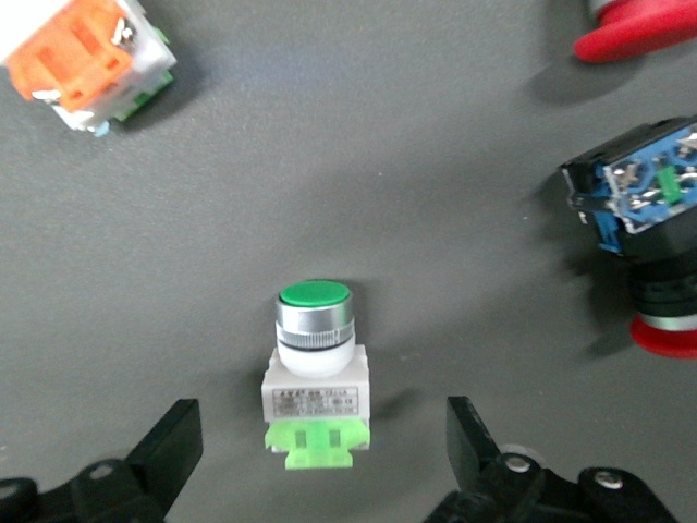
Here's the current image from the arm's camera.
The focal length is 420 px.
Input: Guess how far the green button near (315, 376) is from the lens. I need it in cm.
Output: Somewhere near 14.5 cm.
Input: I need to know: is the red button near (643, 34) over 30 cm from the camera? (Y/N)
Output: N
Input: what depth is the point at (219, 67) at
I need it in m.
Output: The camera is 0.141 m from the point at (219, 67).
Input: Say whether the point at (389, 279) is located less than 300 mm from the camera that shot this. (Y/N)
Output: Y
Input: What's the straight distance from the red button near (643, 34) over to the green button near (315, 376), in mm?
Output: I'd say 142 mm.
